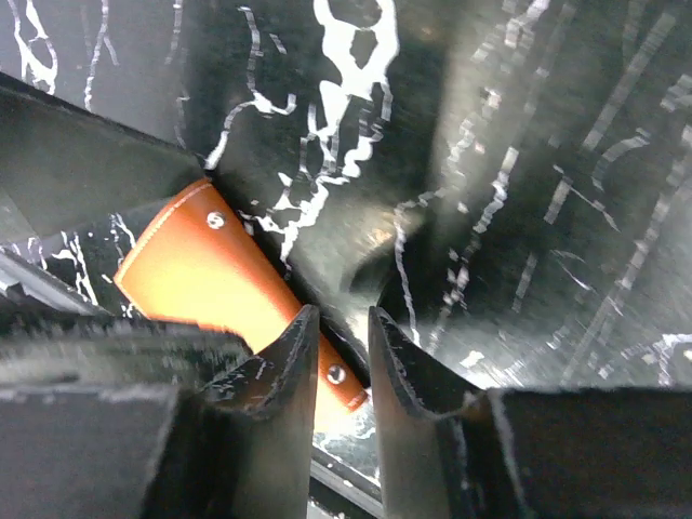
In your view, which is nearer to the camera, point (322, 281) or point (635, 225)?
point (635, 225)

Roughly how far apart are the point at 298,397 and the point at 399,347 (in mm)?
27

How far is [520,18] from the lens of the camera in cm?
9.6

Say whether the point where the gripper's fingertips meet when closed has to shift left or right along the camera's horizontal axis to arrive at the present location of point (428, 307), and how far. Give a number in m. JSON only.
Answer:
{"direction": "right", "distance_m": 0.028}

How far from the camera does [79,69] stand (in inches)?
6.92

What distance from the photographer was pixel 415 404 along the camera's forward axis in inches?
2.67

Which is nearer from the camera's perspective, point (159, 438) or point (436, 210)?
point (159, 438)

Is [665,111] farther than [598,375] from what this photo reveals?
No

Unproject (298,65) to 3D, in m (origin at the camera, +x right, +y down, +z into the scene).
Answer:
(-0.016, -0.060, 0.127)

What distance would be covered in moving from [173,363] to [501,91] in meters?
0.10

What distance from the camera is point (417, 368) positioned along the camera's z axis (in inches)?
3.57

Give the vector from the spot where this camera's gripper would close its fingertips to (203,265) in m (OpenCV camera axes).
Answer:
(-0.054, -0.019, 0.010)

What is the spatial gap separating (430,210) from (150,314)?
0.13 metres

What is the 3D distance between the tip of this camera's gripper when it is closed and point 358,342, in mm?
17

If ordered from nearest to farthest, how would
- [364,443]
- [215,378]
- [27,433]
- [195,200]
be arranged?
[27,433] < [215,378] < [195,200] < [364,443]

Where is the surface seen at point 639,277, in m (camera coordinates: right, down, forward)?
(0.073, 0.003, 0.106)

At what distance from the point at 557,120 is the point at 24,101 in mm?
149

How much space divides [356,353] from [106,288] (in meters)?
0.16

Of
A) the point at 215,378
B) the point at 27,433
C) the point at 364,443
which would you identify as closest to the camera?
the point at 27,433

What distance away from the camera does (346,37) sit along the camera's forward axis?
117 millimetres

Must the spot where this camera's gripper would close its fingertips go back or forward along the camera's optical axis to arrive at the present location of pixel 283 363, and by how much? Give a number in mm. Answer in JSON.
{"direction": "back", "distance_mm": 55}

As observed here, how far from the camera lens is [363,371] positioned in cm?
16.3

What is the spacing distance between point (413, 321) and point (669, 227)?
7.7 centimetres

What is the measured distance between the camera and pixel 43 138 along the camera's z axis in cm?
13.2

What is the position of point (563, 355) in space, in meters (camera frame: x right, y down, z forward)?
(0.063, 0.027, 0.124)

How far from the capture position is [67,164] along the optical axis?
140 mm

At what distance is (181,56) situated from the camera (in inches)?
5.81
